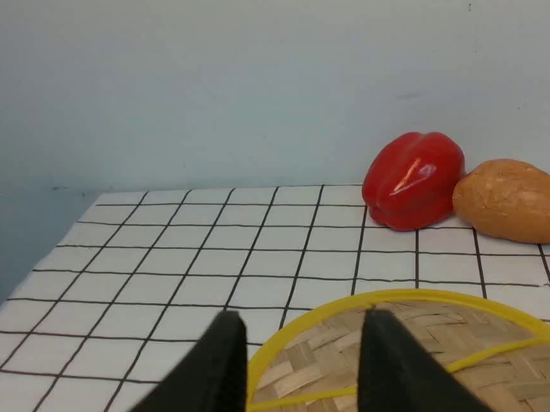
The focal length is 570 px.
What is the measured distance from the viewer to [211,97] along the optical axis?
56.4cm

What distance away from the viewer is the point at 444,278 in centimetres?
42.8

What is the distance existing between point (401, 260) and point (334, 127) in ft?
0.547

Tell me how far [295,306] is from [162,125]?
261 millimetres

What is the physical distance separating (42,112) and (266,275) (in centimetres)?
30.8

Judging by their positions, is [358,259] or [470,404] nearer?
[470,404]

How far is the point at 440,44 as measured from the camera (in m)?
0.510

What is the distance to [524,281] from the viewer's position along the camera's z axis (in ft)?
1.358

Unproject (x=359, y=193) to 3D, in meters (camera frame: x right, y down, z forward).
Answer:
(0.082, -0.012, 0.559)

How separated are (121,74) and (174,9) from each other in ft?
0.285

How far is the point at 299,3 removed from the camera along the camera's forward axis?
0.508 meters

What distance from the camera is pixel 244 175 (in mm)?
603

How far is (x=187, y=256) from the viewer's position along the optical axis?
0.498 meters

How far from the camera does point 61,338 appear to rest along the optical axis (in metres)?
0.422

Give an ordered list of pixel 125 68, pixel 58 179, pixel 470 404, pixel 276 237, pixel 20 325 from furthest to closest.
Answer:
pixel 58 179, pixel 125 68, pixel 276 237, pixel 20 325, pixel 470 404

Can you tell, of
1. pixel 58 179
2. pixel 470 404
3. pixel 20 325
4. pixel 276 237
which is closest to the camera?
pixel 470 404

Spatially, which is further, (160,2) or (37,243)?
(37,243)

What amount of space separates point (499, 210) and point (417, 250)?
0.232 ft

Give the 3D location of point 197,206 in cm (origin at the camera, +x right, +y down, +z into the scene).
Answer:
(-7.7, 0.0, 57.8)

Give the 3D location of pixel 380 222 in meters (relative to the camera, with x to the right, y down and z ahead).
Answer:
(0.092, 0.014, 0.498)

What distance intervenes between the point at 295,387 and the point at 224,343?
0.243 m

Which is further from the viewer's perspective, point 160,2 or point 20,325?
point 160,2

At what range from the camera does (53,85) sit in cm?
58.1
